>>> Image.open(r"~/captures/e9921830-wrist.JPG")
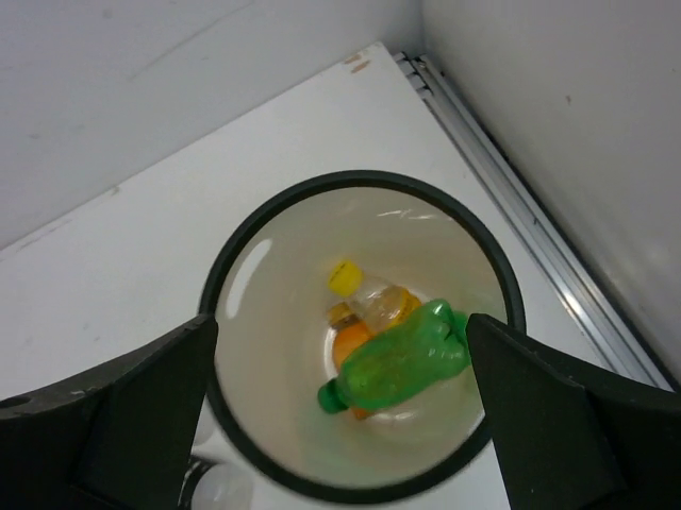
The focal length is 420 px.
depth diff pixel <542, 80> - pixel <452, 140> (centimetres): -17
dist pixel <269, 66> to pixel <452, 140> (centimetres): 26
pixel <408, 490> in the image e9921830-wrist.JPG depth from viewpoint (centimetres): 22
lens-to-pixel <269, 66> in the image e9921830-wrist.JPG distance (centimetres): 55
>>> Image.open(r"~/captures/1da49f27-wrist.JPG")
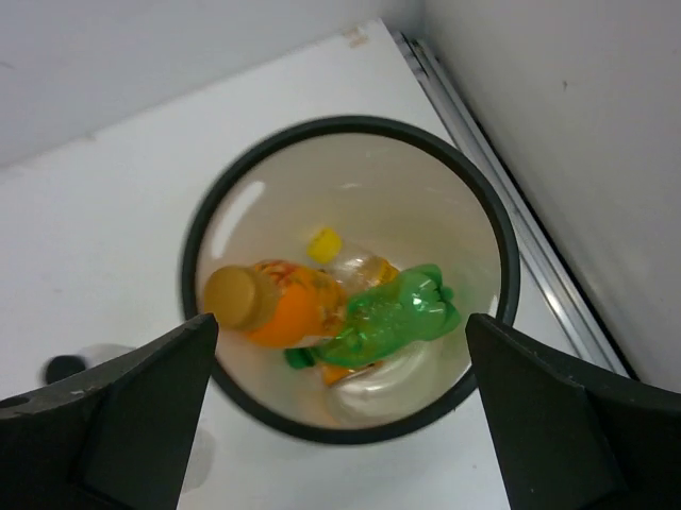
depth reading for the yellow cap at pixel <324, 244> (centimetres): 35
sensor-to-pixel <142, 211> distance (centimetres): 54
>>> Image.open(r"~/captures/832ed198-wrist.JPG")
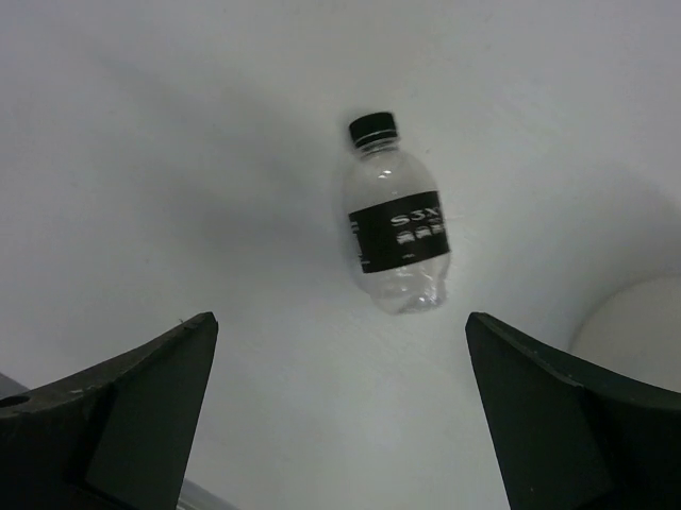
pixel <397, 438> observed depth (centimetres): 34
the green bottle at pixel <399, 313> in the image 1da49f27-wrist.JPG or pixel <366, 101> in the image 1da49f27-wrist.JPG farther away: pixel <366, 101> in the image 1da49f27-wrist.JPG
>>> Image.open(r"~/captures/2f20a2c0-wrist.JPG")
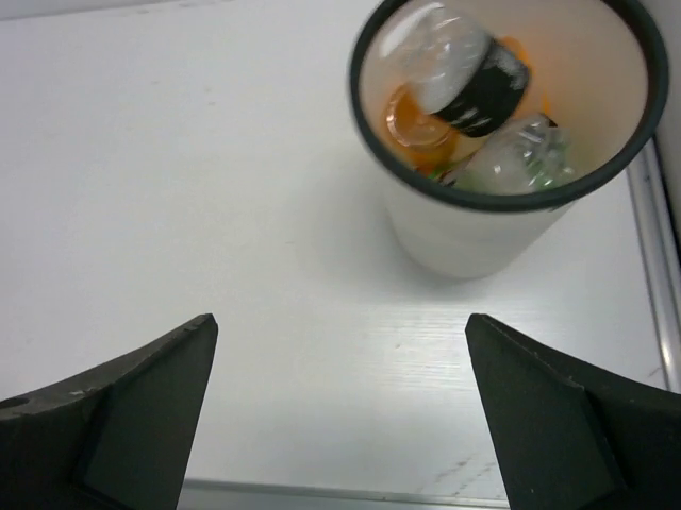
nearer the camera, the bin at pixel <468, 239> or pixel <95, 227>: bin at pixel <468, 239>
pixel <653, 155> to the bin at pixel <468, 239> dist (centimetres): 37
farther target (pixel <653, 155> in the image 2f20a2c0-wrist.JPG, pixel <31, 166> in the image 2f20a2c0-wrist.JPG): pixel <31, 166> in the image 2f20a2c0-wrist.JPG
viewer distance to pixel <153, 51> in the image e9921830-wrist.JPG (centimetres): 46
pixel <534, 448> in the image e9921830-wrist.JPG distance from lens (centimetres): 10
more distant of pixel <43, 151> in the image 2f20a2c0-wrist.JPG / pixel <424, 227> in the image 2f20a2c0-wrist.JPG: pixel <43, 151> in the image 2f20a2c0-wrist.JPG
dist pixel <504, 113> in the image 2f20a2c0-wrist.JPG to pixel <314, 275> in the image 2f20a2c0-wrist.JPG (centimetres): 28
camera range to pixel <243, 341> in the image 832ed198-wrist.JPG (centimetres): 32
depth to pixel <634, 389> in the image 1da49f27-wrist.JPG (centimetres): 8
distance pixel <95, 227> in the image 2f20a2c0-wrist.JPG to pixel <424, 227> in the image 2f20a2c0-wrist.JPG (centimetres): 47
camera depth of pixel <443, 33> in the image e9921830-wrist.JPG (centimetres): 54
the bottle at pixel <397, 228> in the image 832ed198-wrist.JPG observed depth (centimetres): 25
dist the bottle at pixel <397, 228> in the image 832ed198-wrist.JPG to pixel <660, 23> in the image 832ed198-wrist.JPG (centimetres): 24
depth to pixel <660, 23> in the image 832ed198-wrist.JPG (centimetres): 29
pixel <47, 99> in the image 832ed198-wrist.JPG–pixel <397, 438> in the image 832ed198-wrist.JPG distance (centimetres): 36
